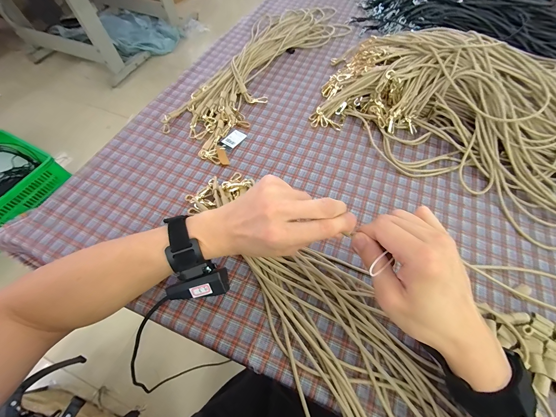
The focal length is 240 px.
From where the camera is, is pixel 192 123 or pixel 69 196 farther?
pixel 192 123

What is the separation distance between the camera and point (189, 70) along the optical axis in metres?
0.566

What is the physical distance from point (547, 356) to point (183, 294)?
426 millimetres

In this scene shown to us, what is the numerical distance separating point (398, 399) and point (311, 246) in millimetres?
197

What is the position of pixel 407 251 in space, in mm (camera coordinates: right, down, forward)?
(108, 36, 201)

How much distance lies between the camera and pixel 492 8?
1.961 ft

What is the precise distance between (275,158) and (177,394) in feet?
3.321

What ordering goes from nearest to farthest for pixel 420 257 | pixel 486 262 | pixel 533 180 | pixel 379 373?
pixel 420 257, pixel 379 373, pixel 486 262, pixel 533 180

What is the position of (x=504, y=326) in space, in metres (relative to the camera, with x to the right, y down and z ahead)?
(0.275, 0.143, 0.292)

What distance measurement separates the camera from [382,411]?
0.257 metres

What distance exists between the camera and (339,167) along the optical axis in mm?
428

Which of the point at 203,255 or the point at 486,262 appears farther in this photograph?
the point at 486,262

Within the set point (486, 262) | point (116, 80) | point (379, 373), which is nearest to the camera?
point (379, 373)

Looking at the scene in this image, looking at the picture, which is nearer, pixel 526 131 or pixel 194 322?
pixel 194 322

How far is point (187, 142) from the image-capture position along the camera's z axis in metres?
0.458

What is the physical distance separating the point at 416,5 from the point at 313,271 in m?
0.743

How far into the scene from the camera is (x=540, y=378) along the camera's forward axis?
0.267 meters

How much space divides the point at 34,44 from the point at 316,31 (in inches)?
97.03

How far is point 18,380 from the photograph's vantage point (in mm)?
242

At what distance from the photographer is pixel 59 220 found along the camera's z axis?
0.373 m

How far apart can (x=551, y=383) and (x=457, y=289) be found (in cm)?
21.5

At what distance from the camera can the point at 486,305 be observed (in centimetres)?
30.4

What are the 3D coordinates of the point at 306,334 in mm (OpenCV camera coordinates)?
(35, 153, 292)
